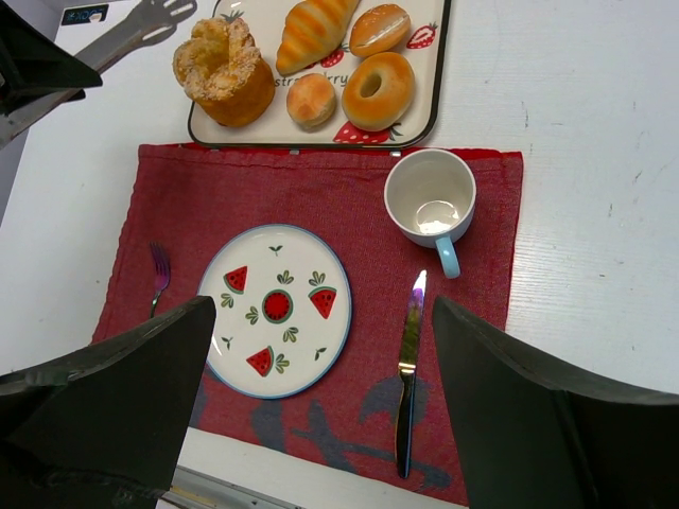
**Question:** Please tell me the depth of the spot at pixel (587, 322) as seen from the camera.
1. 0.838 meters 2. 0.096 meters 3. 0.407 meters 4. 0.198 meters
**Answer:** 3

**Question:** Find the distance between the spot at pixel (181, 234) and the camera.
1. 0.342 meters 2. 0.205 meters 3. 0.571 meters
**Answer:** 3

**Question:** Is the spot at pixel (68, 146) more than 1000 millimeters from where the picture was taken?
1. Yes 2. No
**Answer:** 2

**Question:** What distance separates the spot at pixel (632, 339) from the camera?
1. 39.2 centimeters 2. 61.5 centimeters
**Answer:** 1

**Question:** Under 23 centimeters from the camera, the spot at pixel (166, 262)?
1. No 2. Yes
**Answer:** 1

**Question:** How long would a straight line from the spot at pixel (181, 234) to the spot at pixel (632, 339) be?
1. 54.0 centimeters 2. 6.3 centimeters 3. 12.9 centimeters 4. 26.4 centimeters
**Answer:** 1

